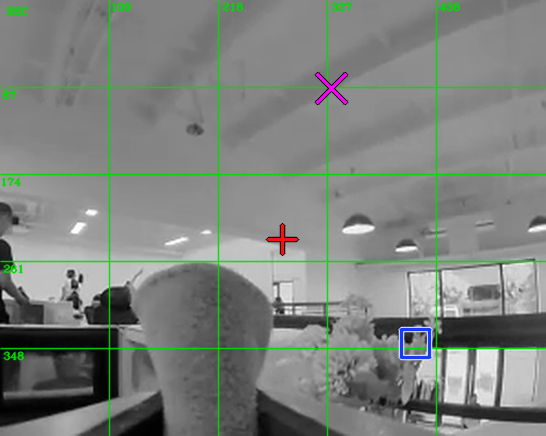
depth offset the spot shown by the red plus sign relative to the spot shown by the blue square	5.02 meters.
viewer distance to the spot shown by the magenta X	3.36 meters.
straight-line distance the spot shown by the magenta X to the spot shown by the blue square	3.61 meters.
